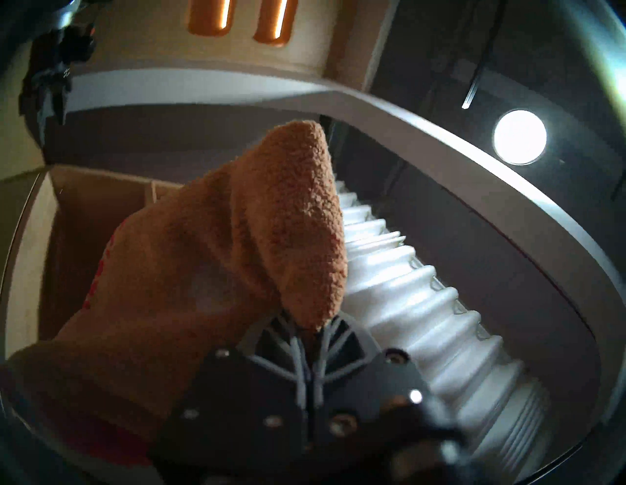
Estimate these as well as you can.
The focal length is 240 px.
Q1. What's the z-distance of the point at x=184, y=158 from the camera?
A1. Close to 2.13 metres.

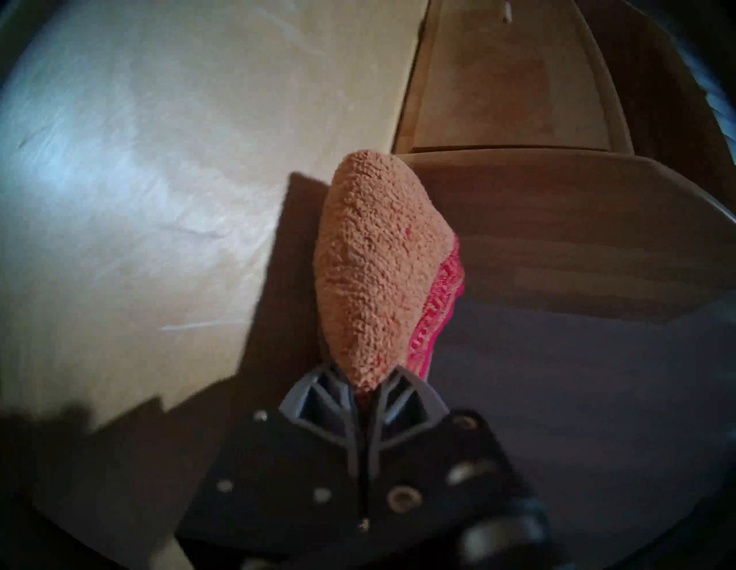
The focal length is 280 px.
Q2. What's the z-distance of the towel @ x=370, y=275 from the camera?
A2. Close to 0.10 metres.

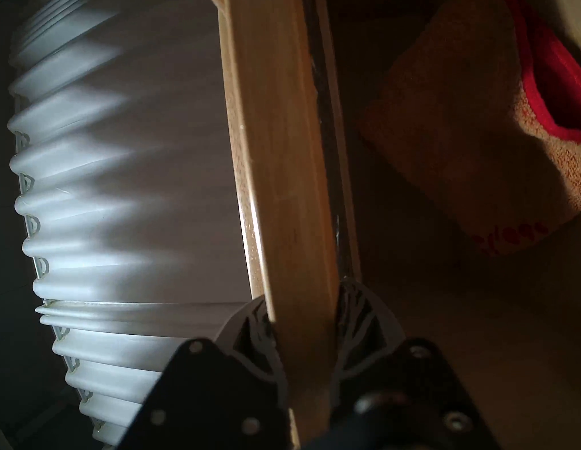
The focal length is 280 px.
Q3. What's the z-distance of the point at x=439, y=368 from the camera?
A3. Close to 0.07 metres.

